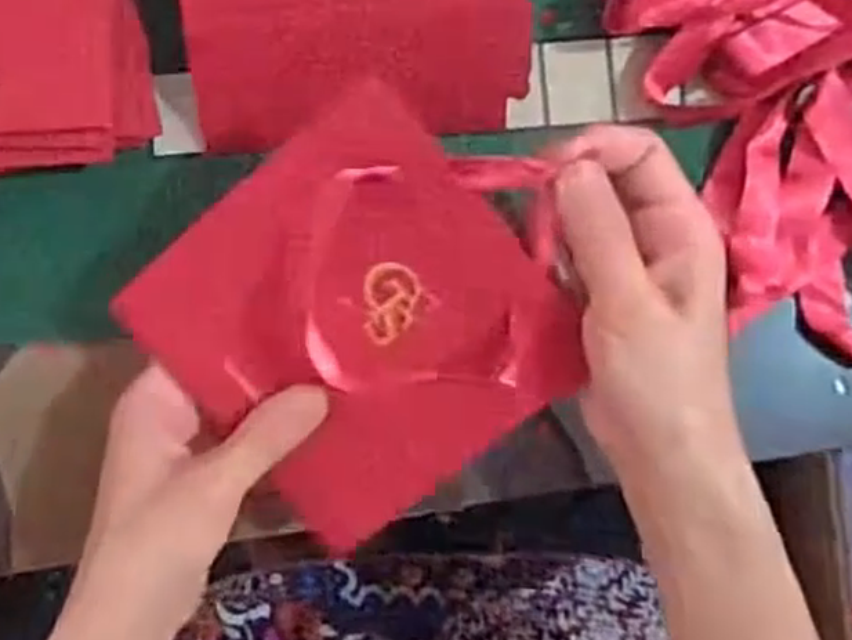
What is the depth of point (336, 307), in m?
0.37
